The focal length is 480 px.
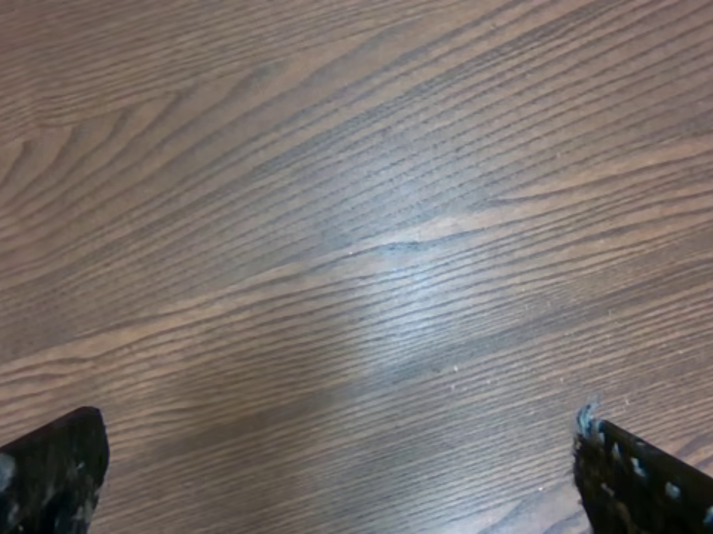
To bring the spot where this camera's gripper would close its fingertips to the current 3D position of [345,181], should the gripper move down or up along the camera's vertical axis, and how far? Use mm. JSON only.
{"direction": "up", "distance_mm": 83}

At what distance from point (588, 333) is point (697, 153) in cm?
12.7

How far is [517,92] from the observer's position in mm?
289

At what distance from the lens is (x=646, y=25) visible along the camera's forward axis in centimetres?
29.5

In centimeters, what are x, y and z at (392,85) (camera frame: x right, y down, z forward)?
(2.2, -10.8, 28.8)

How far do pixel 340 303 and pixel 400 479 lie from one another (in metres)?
0.102

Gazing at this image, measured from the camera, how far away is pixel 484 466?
26.6 centimetres

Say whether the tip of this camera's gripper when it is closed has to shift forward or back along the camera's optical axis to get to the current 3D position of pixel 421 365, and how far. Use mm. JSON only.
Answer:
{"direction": "forward", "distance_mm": 176}

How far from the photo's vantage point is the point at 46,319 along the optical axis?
0.883ft

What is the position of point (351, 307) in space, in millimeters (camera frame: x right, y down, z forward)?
(-3, 23, 273)

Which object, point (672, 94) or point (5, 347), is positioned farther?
point (672, 94)

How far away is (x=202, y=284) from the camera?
273mm

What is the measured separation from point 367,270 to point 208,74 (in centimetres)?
15.1

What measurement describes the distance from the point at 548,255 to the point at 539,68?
113 millimetres

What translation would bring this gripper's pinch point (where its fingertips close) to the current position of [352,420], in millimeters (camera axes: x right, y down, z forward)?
(0, 51, 172)

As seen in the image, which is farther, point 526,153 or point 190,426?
point 526,153

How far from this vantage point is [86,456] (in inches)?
3.43

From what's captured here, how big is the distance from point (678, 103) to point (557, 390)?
0.187 meters

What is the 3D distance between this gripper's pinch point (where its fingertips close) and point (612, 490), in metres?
0.049

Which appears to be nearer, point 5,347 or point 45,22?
point 5,347

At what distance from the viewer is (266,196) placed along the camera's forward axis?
279 mm

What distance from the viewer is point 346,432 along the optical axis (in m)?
0.266

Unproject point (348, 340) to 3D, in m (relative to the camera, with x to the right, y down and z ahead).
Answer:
(-0.005, 0.041, 0.271)

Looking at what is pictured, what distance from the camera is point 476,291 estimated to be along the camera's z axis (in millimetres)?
276

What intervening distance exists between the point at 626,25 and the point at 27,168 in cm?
36.9
